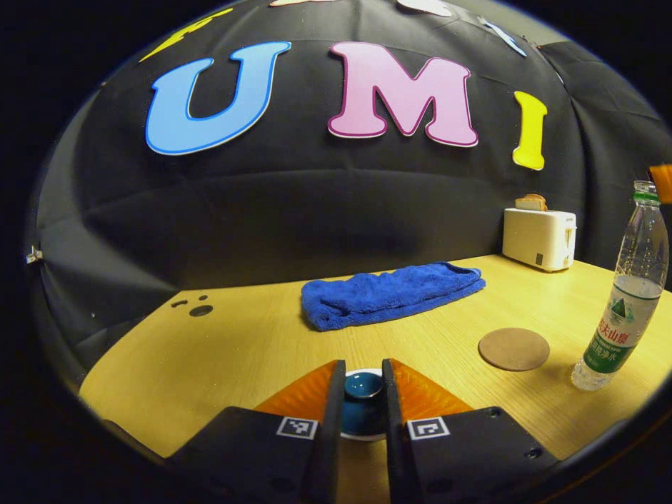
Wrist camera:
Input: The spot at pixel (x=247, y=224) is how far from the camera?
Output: About 42.0 centimeters from the camera.
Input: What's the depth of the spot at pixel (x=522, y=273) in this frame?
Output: It's 39.2 centimeters away.
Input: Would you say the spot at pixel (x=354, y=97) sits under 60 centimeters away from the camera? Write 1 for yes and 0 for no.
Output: 1
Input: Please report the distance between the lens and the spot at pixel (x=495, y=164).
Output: The spot at pixel (x=495, y=164) sits about 40.7 centimeters away.
